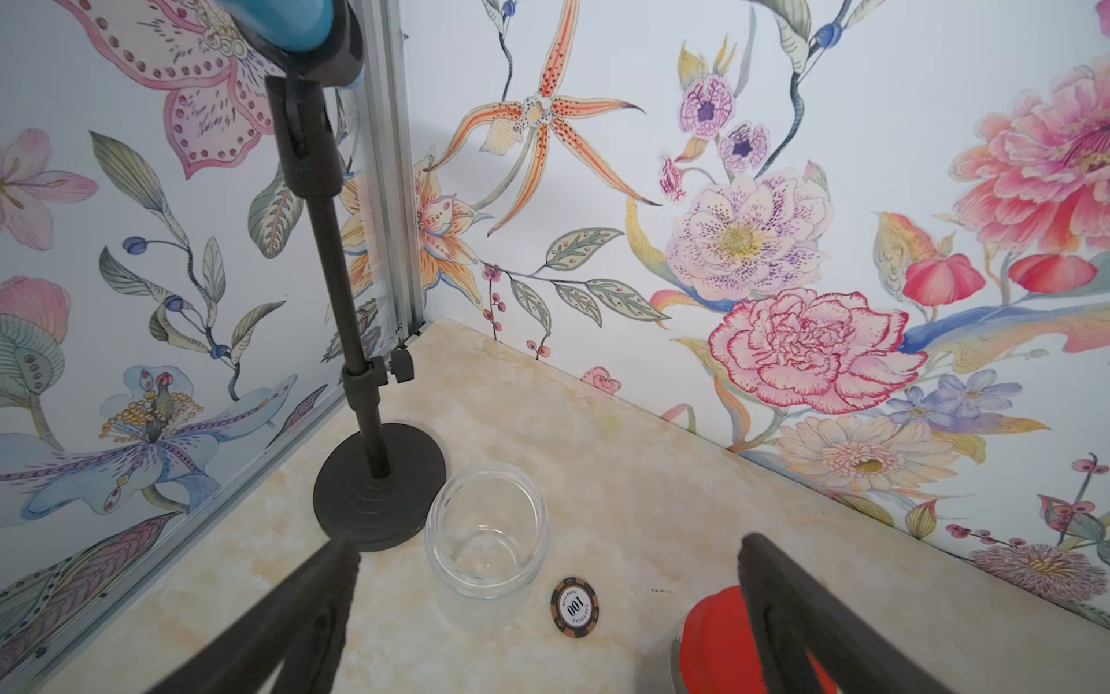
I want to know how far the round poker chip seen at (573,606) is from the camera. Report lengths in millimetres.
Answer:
about 316 mm
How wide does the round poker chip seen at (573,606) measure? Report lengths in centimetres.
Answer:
about 4.0 cm
